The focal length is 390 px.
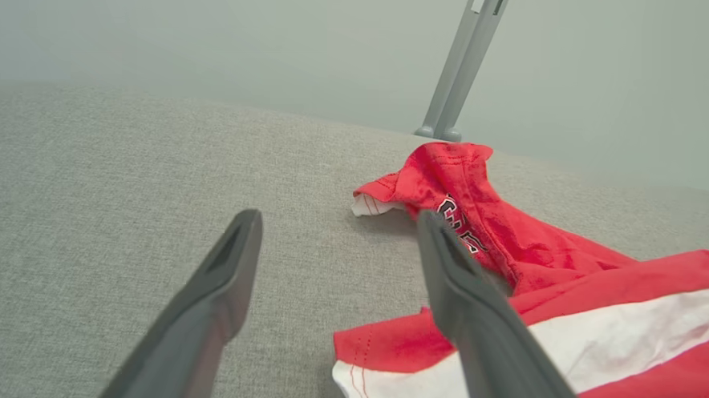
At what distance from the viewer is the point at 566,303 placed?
21.2 cm

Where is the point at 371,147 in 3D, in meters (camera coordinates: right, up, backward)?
(0.017, 0.051, -0.387)

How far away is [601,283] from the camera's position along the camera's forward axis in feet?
0.74

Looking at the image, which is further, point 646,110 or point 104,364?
point 646,110

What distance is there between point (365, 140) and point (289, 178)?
0.12 m

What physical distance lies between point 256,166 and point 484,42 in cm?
56.1

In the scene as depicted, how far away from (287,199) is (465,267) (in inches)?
8.27

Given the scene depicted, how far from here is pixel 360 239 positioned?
265 millimetres

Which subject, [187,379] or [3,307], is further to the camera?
[3,307]

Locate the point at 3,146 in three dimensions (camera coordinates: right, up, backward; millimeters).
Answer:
(-257, 39, -263)

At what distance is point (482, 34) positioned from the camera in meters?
0.70

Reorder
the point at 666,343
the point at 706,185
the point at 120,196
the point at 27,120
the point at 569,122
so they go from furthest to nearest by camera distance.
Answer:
the point at 706,185
the point at 569,122
the point at 27,120
the point at 120,196
the point at 666,343

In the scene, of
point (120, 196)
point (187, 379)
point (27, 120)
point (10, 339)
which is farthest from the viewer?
point (27, 120)

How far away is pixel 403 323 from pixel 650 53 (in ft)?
2.79

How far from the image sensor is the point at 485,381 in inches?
2.69

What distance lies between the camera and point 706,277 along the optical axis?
242 mm

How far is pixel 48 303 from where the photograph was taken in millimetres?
178

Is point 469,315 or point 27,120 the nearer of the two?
point 469,315

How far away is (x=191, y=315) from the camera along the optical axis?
7.3cm

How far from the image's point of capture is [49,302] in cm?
17.9

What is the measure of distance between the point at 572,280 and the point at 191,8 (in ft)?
2.07

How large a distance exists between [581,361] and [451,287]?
0.15m

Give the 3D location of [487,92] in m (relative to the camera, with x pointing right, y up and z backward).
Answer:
(0.253, 0.204, -0.764)
